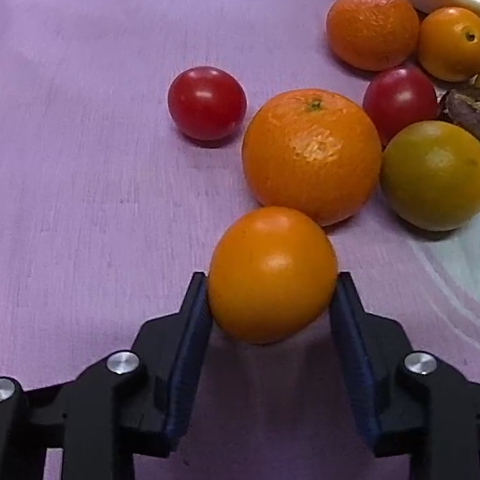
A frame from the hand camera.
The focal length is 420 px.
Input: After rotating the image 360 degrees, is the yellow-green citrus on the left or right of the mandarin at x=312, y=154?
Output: right
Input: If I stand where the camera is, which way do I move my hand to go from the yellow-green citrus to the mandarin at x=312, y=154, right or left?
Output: left
